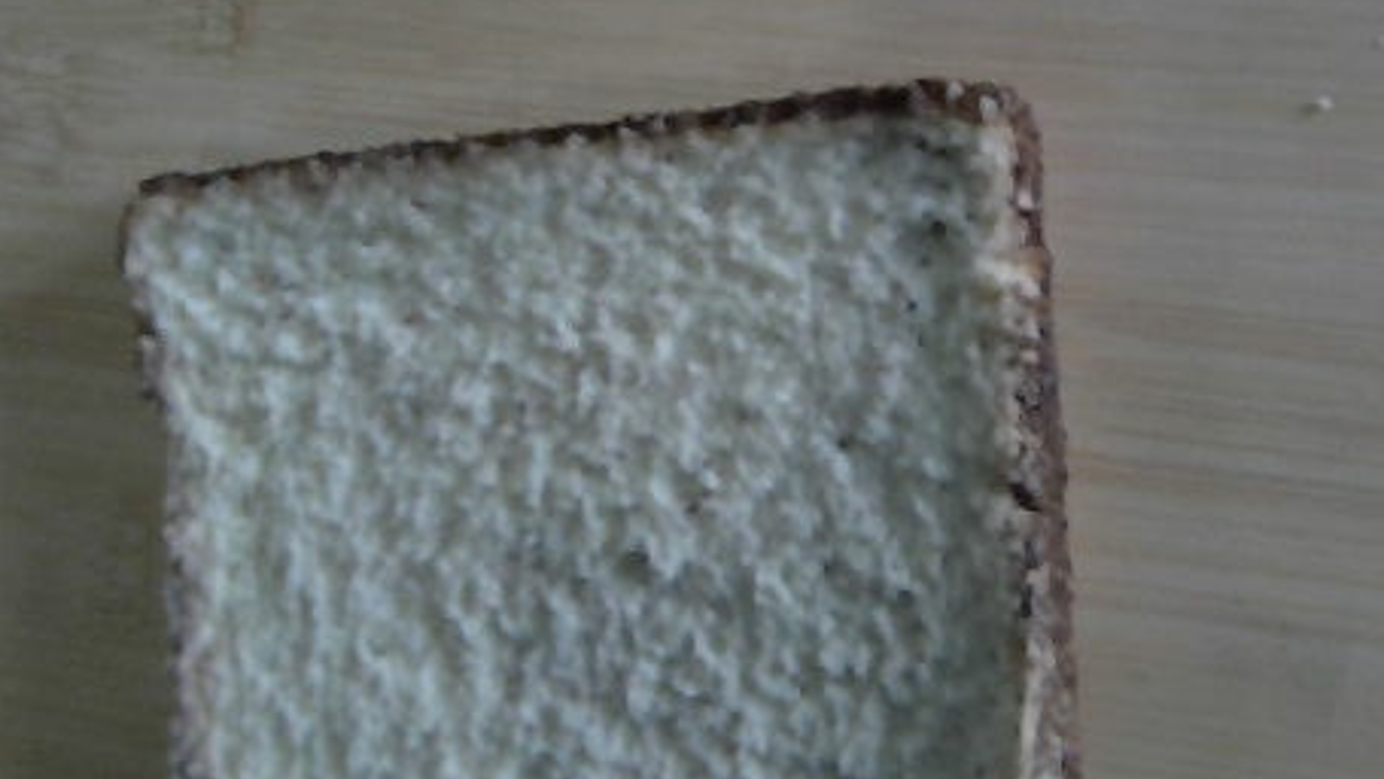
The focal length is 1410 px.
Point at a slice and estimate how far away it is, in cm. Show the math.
Position in the image: (615, 488)
Opposite edges: (175, 567), (1063, 492)
Size in pixels = sqrt((1063 - 175)^2 + (567 - 492)^2) = 891 px
Actual size ≈ 9.7 cm
Distance from the camera = focal length * actual size / size in pixels = 1410 * 9.7 / 891 = 15.4 cm
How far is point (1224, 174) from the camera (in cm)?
16.4
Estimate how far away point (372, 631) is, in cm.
14.9
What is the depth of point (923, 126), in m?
0.14
